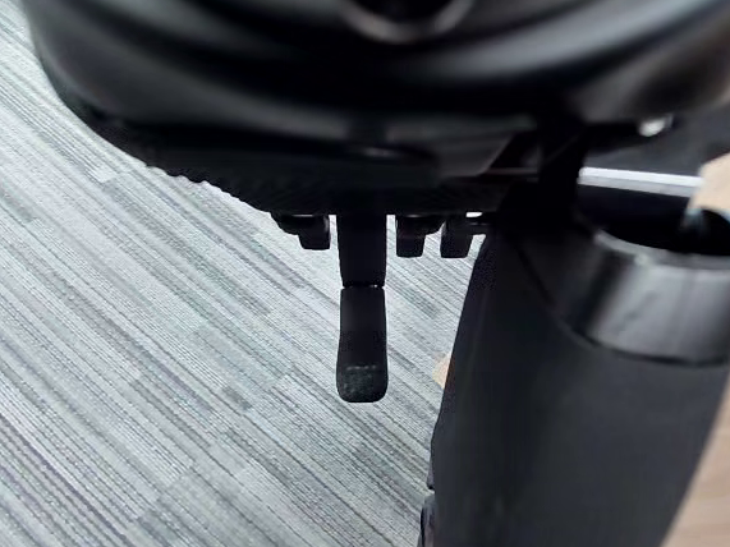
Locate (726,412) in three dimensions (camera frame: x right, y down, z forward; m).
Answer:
(0.272, 0.104, 0.264)

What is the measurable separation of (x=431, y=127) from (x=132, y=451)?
58.1 cm

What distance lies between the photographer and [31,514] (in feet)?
1.41

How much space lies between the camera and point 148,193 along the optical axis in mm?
709

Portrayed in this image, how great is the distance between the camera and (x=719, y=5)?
35 millimetres

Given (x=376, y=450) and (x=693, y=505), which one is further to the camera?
(x=376, y=450)

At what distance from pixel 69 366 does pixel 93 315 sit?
7.8cm

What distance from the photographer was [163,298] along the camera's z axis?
0.60 metres

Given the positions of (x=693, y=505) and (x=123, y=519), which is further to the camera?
(x=123, y=519)

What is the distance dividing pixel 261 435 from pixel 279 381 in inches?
3.07

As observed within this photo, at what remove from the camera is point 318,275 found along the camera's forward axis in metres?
0.69

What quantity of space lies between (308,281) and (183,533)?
1.276ft

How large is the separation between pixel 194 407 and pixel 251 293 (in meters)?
0.19

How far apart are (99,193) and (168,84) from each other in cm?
78.2

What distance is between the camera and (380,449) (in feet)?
1.79

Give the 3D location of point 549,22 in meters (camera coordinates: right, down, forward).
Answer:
(0.018, -0.024, 0.037)

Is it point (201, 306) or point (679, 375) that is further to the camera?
point (201, 306)

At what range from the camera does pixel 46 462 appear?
459 millimetres

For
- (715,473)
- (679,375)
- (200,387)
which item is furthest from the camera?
(200,387)

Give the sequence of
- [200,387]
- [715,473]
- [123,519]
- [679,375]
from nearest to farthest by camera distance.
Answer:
[679,375] → [715,473] → [123,519] → [200,387]

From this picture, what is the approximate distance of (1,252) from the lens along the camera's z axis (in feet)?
1.94

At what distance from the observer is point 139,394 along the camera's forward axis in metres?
0.52

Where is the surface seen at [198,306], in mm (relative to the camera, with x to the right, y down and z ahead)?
(-259, 52, 611)
